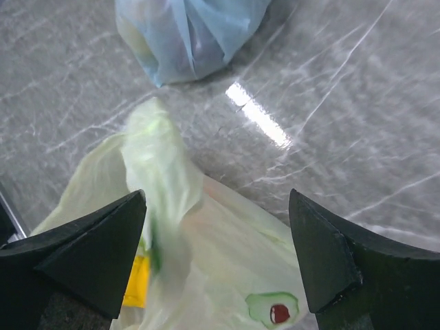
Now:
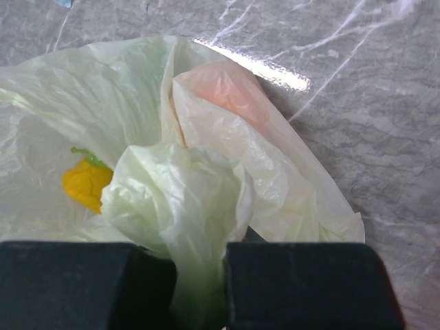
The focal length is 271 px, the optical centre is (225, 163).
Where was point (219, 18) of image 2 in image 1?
[267, 169]
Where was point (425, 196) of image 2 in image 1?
out of view
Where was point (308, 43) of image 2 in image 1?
hidden
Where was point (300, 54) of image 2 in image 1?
hidden
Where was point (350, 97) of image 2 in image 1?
hidden
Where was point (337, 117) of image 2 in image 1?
hidden
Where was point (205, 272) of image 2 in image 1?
moved
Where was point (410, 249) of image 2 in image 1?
out of view
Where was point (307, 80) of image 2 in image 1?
hidden
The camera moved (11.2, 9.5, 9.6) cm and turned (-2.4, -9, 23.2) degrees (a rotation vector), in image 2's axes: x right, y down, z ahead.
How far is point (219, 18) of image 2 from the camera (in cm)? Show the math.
Match in image 1: (267, 169)
Lens distortion: small
Corrected for the turn = (267, 169) rotated by (2.4, 9, -23.2) degrees = (308, 132)
Shift in y = 132 - 18 = 114 px
Pixels from centre = 132 - 163 = -31 px
Depth = (focal length * move down - pixels from centre * move ahead) / shift = (271 * 9.5 - (-31) * 9.6) / 114 = (2574.5 - (-297.6)) / 114 = 2872.1 / 114 = 25.2 cm
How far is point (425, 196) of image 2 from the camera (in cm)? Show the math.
Match in image 1: out of view, so can't triangulate
Depth by eye: about 20.3 cm
